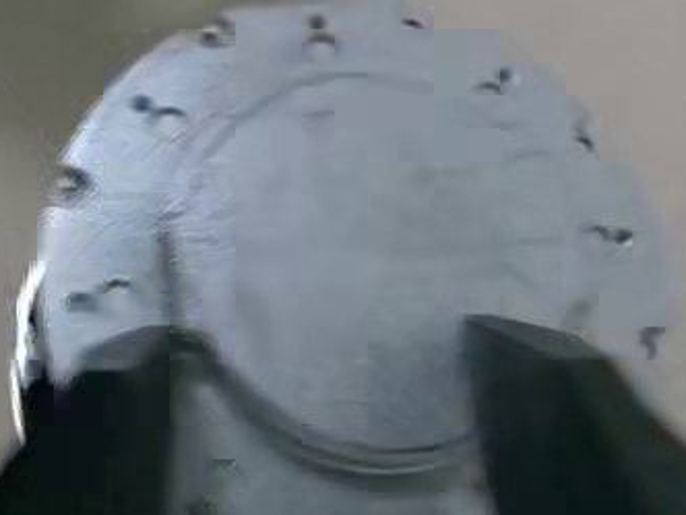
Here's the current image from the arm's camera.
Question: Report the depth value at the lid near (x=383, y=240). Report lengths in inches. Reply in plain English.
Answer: In camera coordinates, the lid near (x=383, y=240) has a depth of 4.4 inches.

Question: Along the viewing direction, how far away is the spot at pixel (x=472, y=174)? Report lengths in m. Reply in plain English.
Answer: The spot at pixel (x=472, y=174) appears at a camera distance of 0.117 meters.

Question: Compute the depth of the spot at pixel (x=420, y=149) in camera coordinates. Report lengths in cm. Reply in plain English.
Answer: Looking through the camera, the spot at pixel (x=420, y=149) is about 11.7 centimeters away.

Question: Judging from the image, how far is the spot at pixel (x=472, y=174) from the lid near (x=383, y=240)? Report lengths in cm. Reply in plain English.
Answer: The direct distance between the spot at pixel (x=472, y=174) and the lid near (x=383, y=240) works out to 1.7 centimeters.

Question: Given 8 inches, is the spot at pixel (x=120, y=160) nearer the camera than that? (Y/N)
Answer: Y

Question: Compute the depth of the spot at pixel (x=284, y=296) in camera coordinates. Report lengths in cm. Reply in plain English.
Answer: In camera coordinates, the spot at pixel (x=284, y=296) has a depth of 10.5 centimeters.

